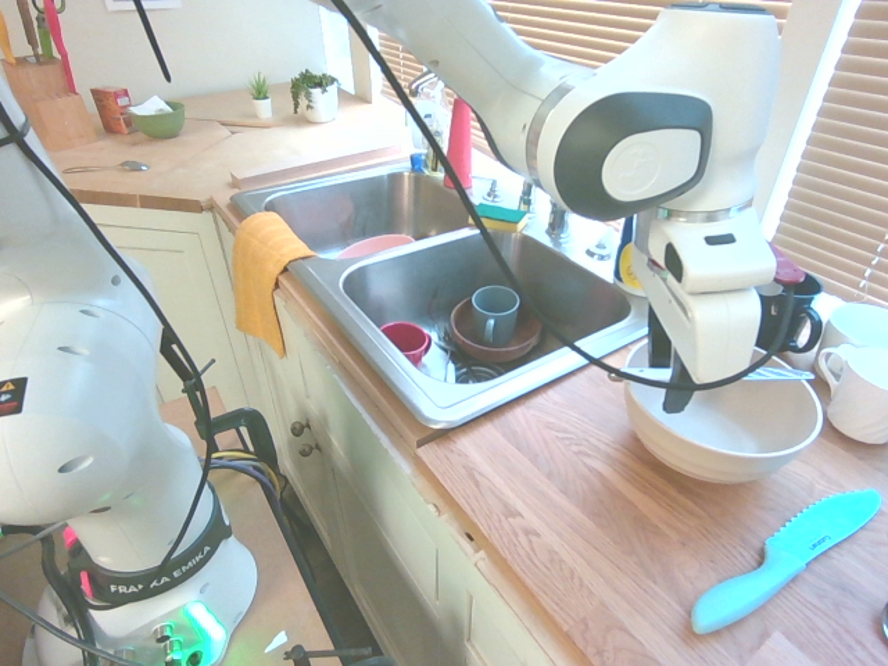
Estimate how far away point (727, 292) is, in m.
0.393
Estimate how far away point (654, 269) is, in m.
0.501
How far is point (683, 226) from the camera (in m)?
0.407
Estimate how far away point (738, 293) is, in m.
0.391
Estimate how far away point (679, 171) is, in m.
0.354
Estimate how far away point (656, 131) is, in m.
0.336
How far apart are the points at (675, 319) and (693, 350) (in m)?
0.052
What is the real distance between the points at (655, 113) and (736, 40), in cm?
6.9
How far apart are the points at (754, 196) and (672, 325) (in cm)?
11.7
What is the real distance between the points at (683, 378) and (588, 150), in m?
0.240
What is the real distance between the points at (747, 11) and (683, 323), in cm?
21.6
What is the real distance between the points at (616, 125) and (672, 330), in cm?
20.3
